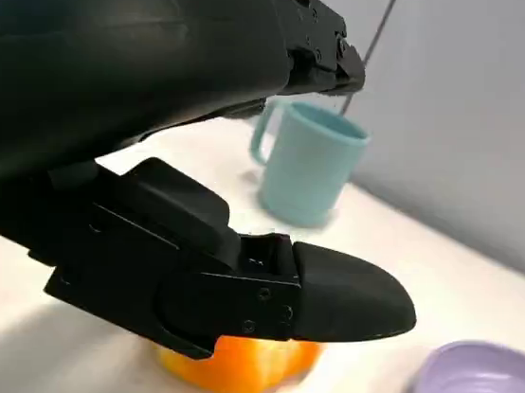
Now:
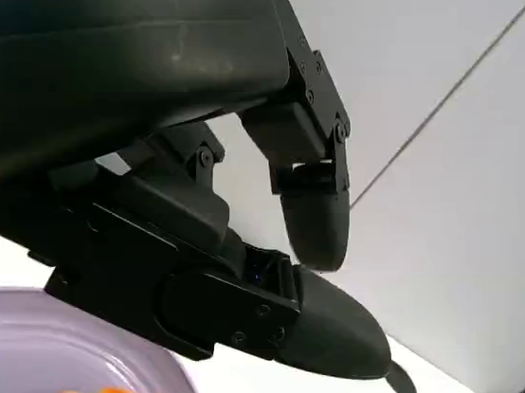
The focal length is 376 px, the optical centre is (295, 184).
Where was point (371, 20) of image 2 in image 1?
out of view
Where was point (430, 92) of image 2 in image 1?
out of view
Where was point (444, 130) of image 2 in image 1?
out of view
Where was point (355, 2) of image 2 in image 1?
out of view
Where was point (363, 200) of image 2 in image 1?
out of view
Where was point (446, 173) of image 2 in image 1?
out of view
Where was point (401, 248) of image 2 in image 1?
out of view
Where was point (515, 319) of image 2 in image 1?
out of view
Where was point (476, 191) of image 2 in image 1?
out of view
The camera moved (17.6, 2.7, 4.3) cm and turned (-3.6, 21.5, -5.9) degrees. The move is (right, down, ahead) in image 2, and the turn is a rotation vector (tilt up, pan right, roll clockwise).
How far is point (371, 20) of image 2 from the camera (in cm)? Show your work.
Match in image 1: out of view, so can't triangulate
Depth by eye ~ 35.2 cm
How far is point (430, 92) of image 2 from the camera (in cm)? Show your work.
Match in image 1: out of view, so can't triangulate
Depth by eye ~ 36.9 cm
